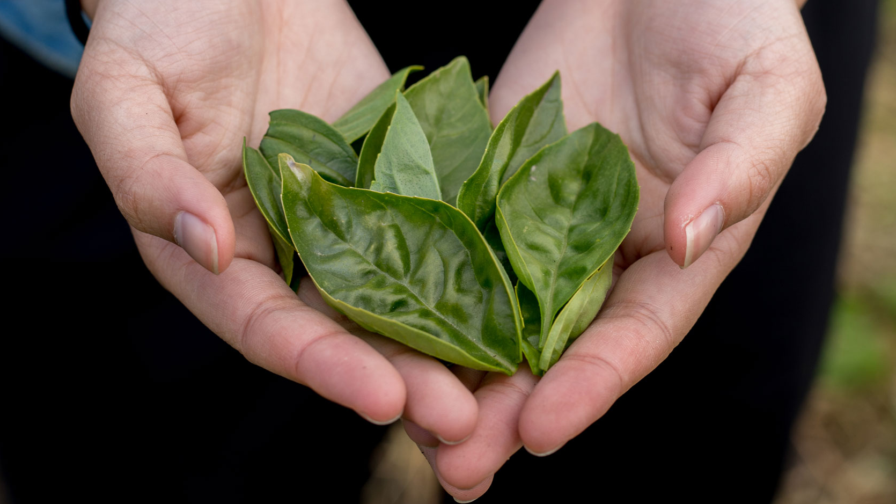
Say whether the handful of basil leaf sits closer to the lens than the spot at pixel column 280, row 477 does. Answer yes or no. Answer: yes
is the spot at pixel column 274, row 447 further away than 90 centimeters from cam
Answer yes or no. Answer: no
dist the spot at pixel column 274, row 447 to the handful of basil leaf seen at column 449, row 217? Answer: 12.0 centimeters
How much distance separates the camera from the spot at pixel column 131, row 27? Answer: 39.1 centimeters
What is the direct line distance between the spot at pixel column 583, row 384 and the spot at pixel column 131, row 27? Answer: 14.5 centimeters
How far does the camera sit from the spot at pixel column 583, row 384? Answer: 36.4 centimeters
